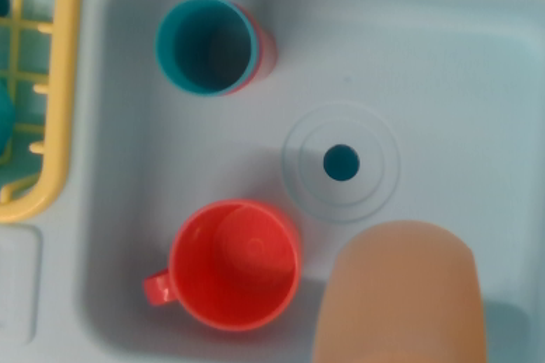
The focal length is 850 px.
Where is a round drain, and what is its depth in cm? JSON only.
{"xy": [339, 156], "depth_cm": 41.7}
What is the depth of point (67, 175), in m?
0.361
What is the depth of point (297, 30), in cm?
41.2
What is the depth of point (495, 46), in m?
0.409
